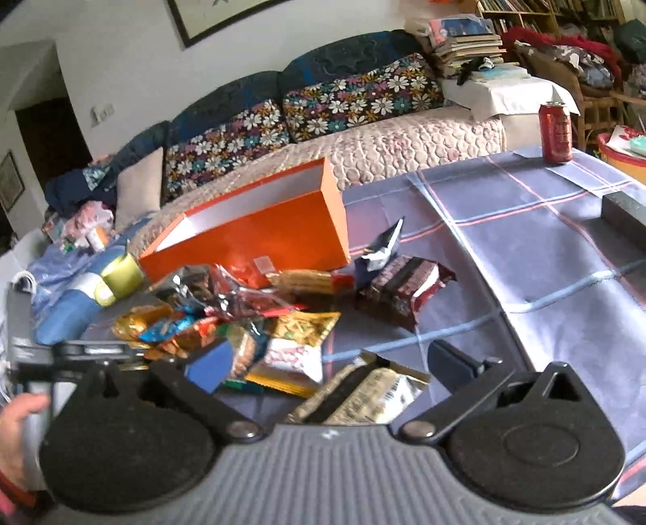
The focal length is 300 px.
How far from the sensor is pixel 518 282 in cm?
25.1

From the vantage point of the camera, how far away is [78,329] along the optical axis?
735 millimetres

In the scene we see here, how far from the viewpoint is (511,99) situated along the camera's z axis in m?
0.773

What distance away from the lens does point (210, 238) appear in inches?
13.69

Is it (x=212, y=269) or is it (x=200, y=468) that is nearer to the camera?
(x=200, y=468)

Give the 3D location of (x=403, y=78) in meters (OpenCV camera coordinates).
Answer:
(0.328, -0.892, 1.190)

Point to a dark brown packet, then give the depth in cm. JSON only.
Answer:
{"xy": [403, 289], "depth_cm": 26.3}

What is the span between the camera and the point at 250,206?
1.642 ft

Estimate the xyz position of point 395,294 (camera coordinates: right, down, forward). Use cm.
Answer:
(5.5, 2.3, 26.3)

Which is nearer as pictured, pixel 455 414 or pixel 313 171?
pixel 455 414

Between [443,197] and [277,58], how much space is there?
1.622 m

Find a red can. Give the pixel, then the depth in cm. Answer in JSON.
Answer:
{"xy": [556, 133], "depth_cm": 39.1}

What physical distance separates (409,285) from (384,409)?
0.117 metres

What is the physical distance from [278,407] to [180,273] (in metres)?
0.180

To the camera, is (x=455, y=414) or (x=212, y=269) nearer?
(x=455, y=414)

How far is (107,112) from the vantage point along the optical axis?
62.56 inches

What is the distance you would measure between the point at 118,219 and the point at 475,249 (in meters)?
1.836

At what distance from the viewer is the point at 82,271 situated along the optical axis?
0.921 meters

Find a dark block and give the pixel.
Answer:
(623,212)

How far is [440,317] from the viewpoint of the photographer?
0.842ft
